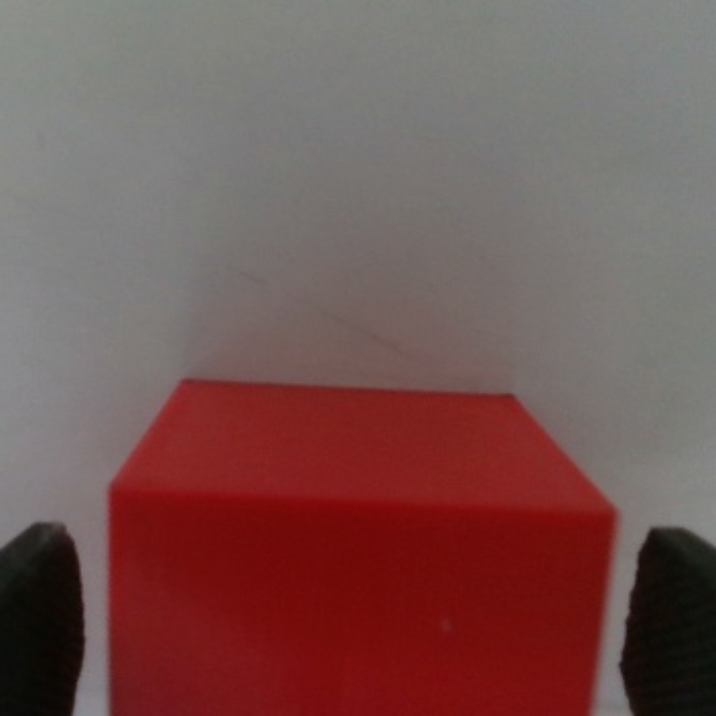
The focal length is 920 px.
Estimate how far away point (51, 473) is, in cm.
15.1
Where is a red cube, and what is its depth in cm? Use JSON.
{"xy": [360, 542], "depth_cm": 9.9}
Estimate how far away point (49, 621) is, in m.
0.11
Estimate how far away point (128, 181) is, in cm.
14.1
